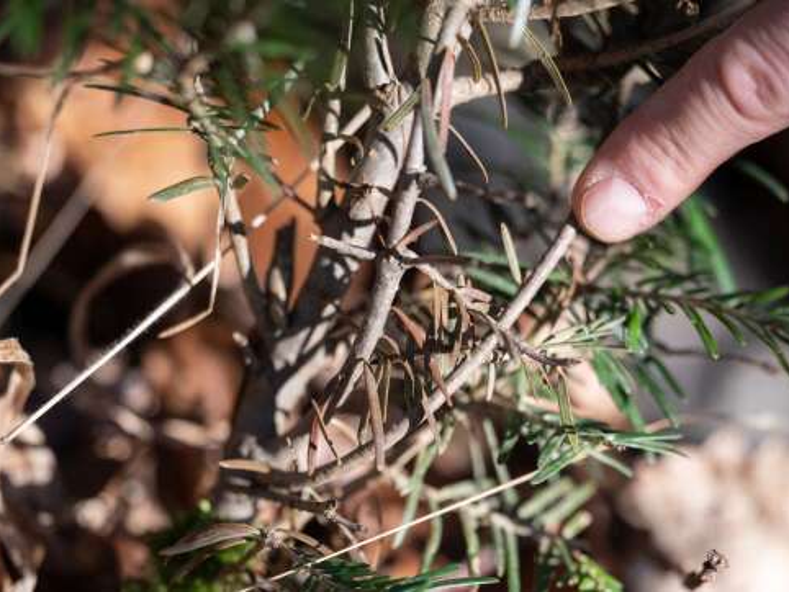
(1) Please tell me the depth of the thin branching stick @ (454, 375) as seen from the camera.
Solution: 298 millimetres
(2) Estimate, in the real 3D scene, the distance from the thin branching stick @ (454, 375) to the narrow green leaf @ (436, 144).
Solution: 63 millimetres
(3) Report the depth value at point (439, 345).
Solution: 300 millimetres
(4) Calculate the distance from point (439, 345) to point (657, 154).
Solution: 66 millimetres
(5) point (657, 154) or the narrow green leaf @ (436, 144) nearer to camera
Solution: The narrow green leaf @ (436, 144)
(6) In the actual world, point (274, 386) is how far from point (631, 43)?
Solution: 113 millimetres
(7) Is point (631, 43) out past 100 millimetres from the camera? Answer yes or no.
Solution: Yes
